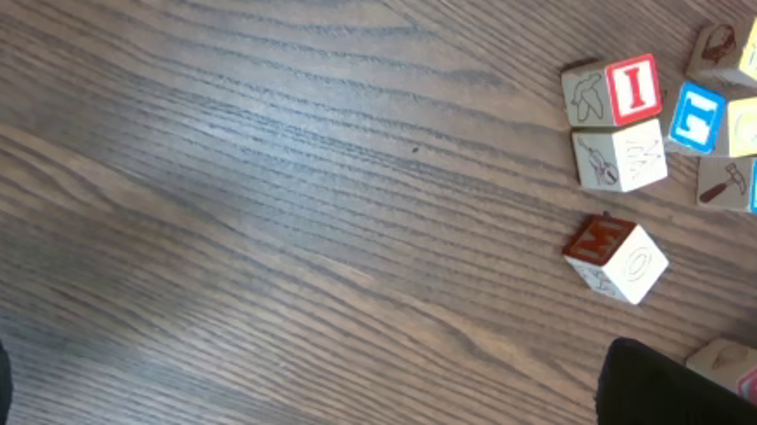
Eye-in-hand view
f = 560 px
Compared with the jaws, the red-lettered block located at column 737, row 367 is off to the right.
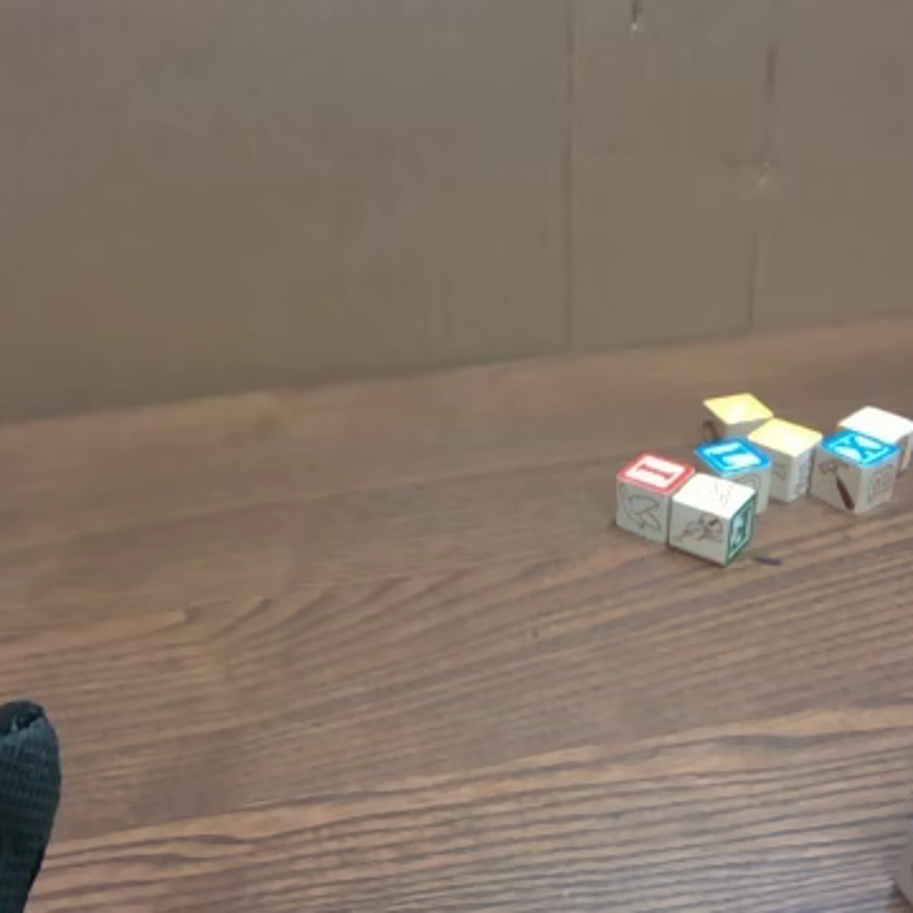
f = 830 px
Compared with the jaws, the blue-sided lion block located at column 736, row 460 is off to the right.
